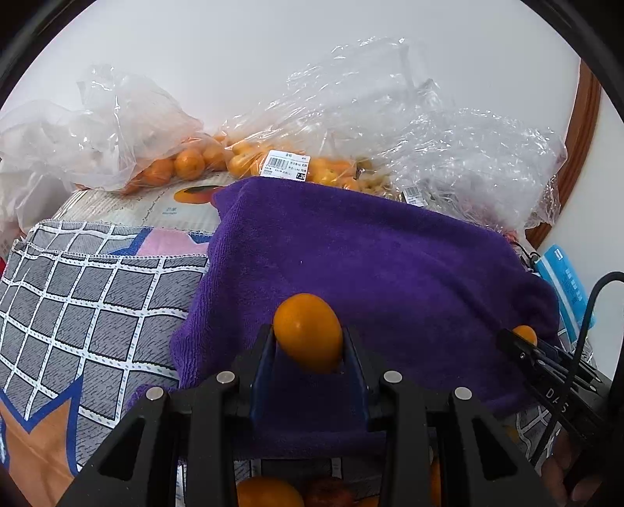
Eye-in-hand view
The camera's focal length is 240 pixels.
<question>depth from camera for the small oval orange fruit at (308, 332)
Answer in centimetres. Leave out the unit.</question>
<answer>10.2</answer>
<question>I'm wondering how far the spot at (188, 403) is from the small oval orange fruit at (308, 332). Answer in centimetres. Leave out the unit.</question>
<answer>5.8</answer>
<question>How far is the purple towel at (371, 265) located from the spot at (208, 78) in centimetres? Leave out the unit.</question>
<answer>33.9</answer>
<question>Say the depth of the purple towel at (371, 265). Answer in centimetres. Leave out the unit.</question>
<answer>20.2</answer>
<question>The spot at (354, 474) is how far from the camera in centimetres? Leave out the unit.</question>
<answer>9.3</answer>
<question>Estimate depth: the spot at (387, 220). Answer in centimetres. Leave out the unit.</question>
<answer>23.0</answer>
